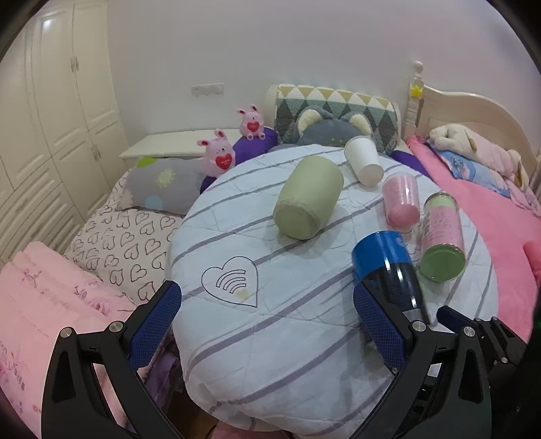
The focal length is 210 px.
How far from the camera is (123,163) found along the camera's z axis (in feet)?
4.135

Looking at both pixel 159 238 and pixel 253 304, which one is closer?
pixel 253 304

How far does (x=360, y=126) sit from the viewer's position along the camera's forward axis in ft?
2.684

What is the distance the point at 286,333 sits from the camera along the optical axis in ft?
0.567

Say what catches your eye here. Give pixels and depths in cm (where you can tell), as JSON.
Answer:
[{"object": "pale green cup", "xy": [308, 198], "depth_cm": 23.1}, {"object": "round striped cushion", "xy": [271, 321], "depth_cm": 18.3}, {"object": "bed", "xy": [490, 216]}]

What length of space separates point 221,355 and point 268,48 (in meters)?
1.306

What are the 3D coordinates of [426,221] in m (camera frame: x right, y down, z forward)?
(0.224, -0.002, 0.230)

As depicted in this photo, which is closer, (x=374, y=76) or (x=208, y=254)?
(x=208, y=254)

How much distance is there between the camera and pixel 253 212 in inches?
11.73

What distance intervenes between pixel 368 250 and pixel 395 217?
114 millimetres

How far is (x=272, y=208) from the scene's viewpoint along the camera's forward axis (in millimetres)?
305

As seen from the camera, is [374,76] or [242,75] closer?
[374,76]

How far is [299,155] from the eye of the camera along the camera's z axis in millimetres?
433

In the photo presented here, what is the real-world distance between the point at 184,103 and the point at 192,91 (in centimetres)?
12.2

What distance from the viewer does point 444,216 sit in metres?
0.200

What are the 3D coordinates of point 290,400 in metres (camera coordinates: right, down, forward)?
(0.020, 0.149, 0.126)

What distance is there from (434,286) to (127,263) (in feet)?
3.188

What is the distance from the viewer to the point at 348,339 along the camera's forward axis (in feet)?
0.537
